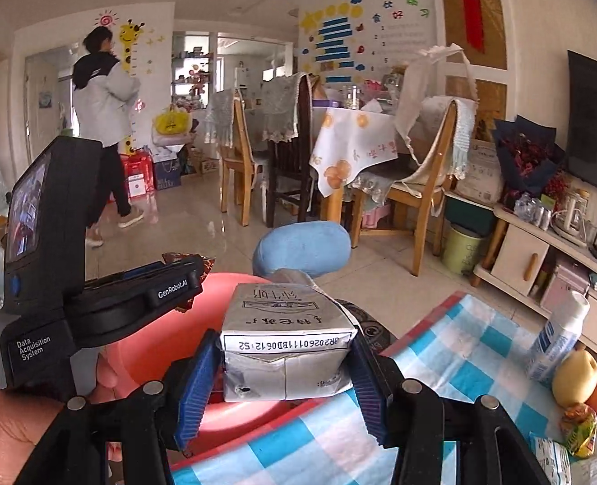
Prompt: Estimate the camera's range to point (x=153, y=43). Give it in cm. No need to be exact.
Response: Approx. 221 cm

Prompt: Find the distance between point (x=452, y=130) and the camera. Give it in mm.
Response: Approx. 1000 mm

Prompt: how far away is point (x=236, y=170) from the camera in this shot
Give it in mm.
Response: Approx. 1819 mm

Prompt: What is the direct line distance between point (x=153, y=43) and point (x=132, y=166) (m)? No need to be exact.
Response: Approx. 1.53 m

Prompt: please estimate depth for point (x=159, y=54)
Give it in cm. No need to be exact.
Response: Approx. 233 cm

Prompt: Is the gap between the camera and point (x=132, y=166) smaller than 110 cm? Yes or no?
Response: No

